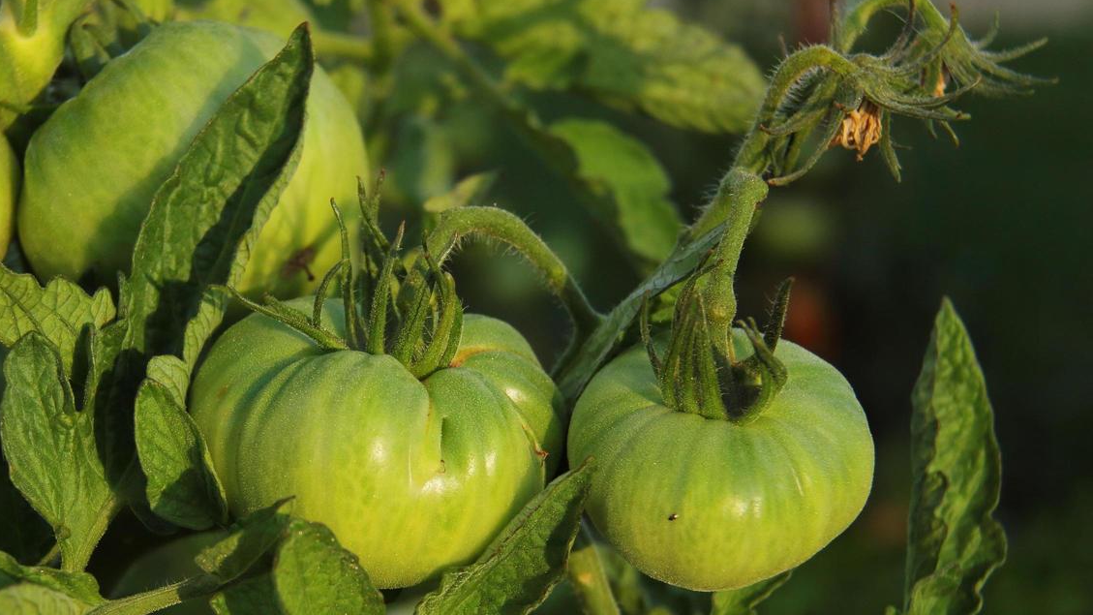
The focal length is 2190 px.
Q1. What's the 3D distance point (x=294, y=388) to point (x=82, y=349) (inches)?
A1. Somewhere around 2.0 in.

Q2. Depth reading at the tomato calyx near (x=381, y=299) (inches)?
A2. Looks like 18.9 in.

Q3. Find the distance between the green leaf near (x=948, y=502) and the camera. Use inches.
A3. About 21.4 in from the camera.

